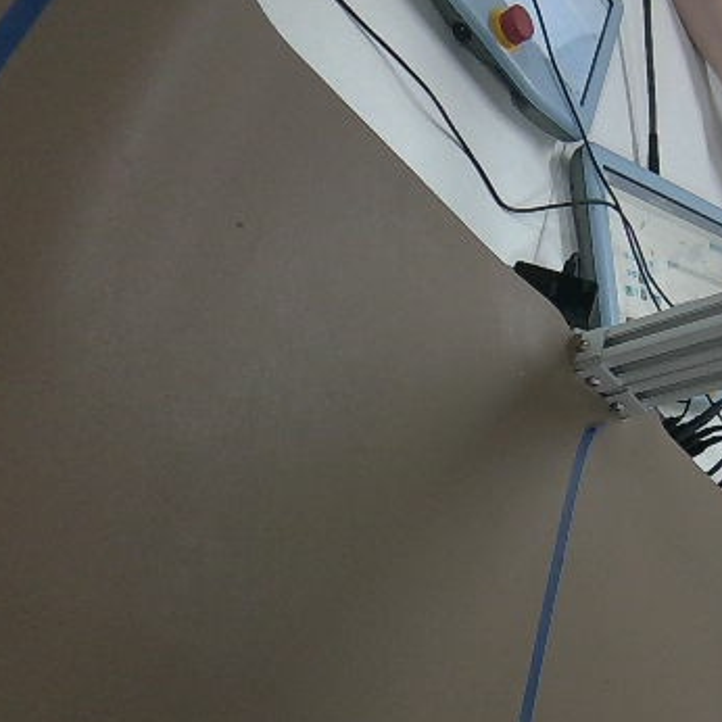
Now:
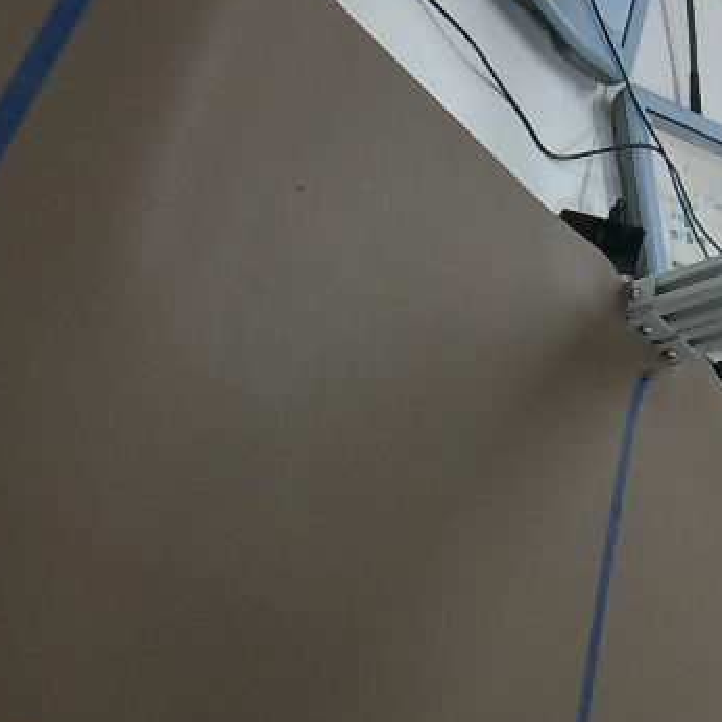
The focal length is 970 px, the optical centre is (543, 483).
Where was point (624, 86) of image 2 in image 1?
[583, 144]
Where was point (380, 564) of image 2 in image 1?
[306, 612]
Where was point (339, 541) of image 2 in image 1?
[262, 587]
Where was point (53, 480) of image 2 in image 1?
out of view
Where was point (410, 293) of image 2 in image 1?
[350, 335]
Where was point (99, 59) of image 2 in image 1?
[32, 85]
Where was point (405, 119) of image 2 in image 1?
[354, 162]
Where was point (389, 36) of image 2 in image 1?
[346, 82]
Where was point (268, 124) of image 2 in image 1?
[209, 159]
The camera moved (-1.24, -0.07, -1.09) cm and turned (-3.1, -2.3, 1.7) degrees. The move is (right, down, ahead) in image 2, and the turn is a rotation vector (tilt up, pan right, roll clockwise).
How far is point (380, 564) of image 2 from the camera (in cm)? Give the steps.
Match in image 1: (306, 612)
Lens distortion: small
With the camera's turn undone = (306, 612) rotated by (3.1, 2.3, -1.7) degrees = (351, 564)
Disparity in x = 351 − 380 = -29 px
Pixels from centre = 351 − 543 = -192 px
Depth = (focal length × move right − pixels from centre × move ahead) ÷ disparity = (970 × (-1.24) − (-192) × (-1.09)) ÷ (-29) = (-1202.8 − 209.28) ÷ (-29) = -1412.08 ÷ (-29) = 48.7 cm
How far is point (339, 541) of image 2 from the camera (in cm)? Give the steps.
Match in image 1: (262, 587)
Lens distortion: small
With the camera's turn undone = (262, 587) rotated by (3.1, 2.3, -1.7) degrees = (307, 541)
Disparity in x = 307 − 339 = -32 px
Pixels from centre = 307 − 543 = -236 px
Depth = (focal length × move right − pixels from centre × move ahead) ÷ disparity = (970 × (-1.24) − (-236) × (-1.09)) ÷ (-32) = (-1202.8 − 257.24) ÷ (-32) = -1460.04 ÷ (-32) = 45.6 cm
